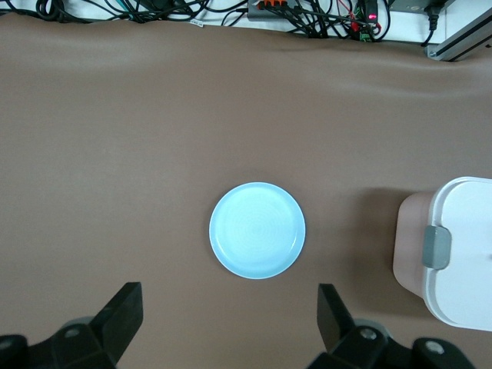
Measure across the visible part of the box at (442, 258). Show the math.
Physical size ≈ 21.2 cm
Edge pixels: (442, 186), (442, 321)
Apparent size = 321 − 186 = 135 px
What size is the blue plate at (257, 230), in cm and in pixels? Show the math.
Physical size ≈ 18.7 cm
Edge pixels: (257, 182), (257, 279)
Apparent size = 279 − 182 = 97 px
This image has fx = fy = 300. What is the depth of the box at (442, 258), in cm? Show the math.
Distance from the camera = focal length × physical size / apparent size = 300 × 21.2 / 135 = 47.1 cm
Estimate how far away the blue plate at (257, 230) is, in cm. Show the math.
Distance from the camera = focal length × physical size / apparent size = 300 × 18.7 / 97 = 57.8 cm
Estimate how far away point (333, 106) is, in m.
0.617
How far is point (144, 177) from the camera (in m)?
0.579
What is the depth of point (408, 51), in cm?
63.6
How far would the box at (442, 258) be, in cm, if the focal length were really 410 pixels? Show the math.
Distance from the camera = focal length × physical size / apparent size = 410 × 21.2 / 135 = 64.4 cm
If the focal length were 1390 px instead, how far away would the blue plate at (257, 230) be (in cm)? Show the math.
Distance from the camera = focal length × physical size / apparent size = 1390 × 18.7 / 97 = 268.0 cm
